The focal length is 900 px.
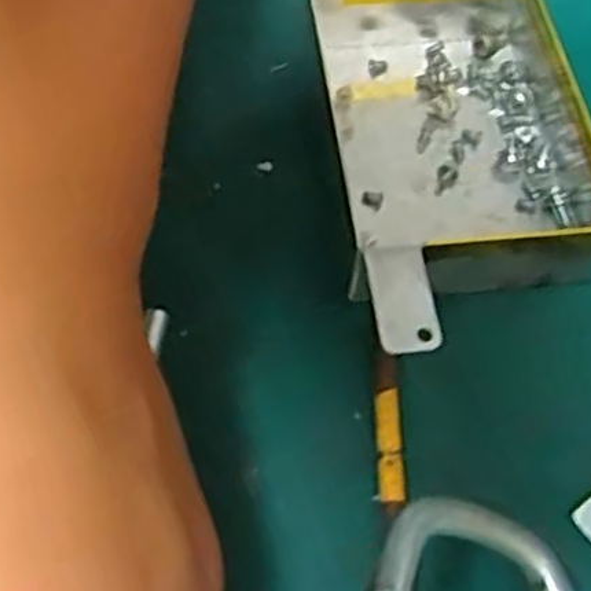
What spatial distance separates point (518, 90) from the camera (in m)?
0.299

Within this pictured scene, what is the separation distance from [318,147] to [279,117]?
0.065ft

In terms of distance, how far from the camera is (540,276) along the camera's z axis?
0.870 ft

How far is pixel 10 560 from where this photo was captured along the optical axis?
156 mm

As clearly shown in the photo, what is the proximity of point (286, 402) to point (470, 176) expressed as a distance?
0.095 meters

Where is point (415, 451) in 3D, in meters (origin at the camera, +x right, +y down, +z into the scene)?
(0.031, 0.039, 0.243)

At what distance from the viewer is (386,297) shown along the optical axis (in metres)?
0.231

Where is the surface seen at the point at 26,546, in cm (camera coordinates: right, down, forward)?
(-4.4, 4.0, 15.6)

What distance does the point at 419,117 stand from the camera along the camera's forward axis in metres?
0.299

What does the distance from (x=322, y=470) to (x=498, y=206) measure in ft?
0.328

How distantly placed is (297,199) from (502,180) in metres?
0.066

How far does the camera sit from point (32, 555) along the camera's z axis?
15.6 centimetres

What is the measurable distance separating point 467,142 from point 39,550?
0.190 meters

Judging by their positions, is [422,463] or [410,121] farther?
[410,121]

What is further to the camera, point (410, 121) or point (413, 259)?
point (410, 121)

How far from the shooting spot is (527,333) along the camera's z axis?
0.868 feet

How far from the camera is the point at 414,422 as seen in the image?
0.246m

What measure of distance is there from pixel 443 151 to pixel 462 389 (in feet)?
0.265

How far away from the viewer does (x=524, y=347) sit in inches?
10.32

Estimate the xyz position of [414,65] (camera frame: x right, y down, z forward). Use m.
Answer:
(0.042, -0.081, 0.308)
